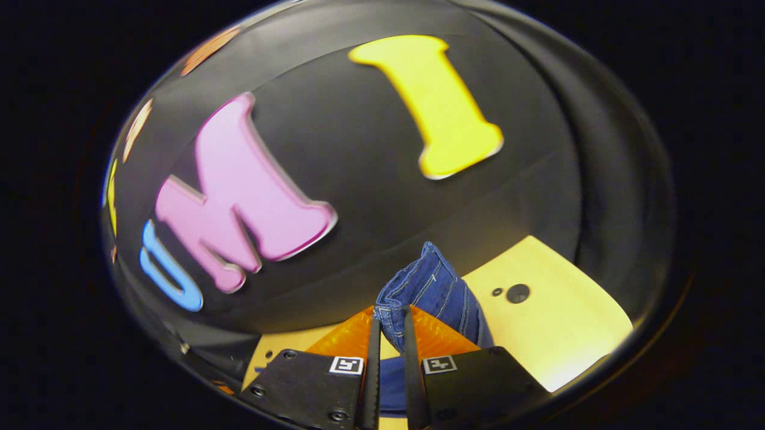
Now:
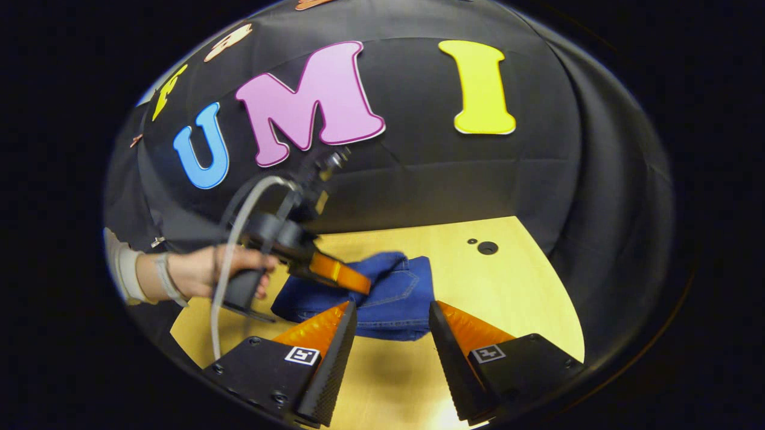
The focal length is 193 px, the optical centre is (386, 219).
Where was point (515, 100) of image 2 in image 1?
[486, 100]
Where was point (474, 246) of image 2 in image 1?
[502, 297]
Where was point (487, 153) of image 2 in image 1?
[479, 188]
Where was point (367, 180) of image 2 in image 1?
[347, 277]
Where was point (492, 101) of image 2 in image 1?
[460, 114]
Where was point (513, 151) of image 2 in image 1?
[507, 168]
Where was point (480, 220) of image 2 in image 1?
[495, 259]
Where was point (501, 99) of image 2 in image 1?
[471, 106]
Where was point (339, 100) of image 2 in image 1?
[258, 198]
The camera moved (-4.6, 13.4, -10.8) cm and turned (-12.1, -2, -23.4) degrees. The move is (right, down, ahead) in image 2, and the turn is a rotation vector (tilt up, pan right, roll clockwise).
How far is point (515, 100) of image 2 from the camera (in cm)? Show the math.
Match in image 1: (486, 100)
Lens distortion: too large to triangulate
Depth by eye ≈ 29.2 cm
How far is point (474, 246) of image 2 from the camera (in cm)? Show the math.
Match in image 1: (502, 297)
Lens distortion: too large to triangulate
Depth by eye ≈ 47.5 cm
